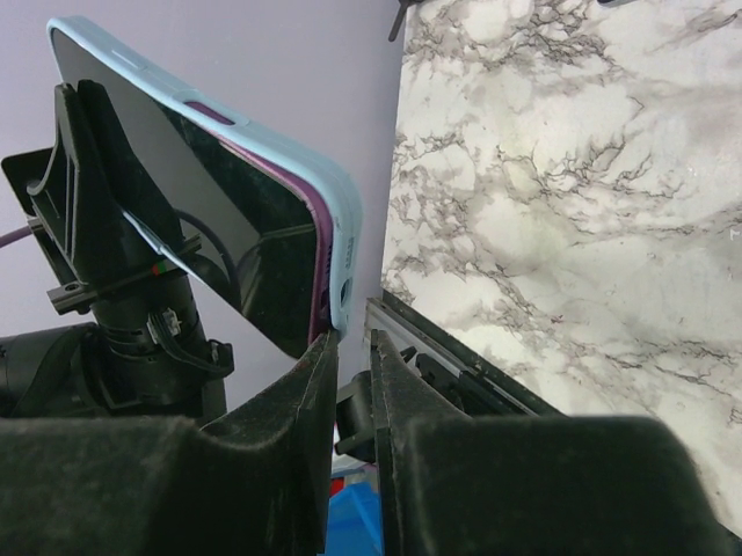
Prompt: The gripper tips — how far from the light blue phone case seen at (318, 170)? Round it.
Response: 6 cm

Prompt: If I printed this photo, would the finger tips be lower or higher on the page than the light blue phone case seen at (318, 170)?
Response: lower

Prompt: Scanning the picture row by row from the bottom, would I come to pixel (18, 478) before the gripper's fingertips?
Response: yes

